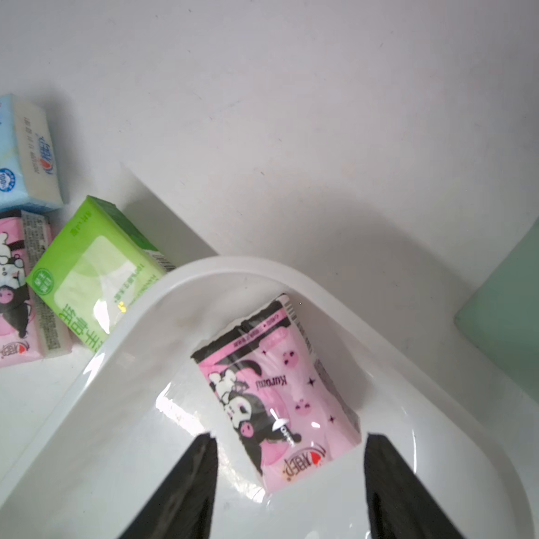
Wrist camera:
What's the actual width across the pink packet at (296, 425)? -> 47 mm
Please report the distance between the lens and the pink packet at (296, 425). -> 135 mm
How far away does the green-and-white pocket tissue packet at (99, 266) sit from the point where this was shot? -> 148 mm
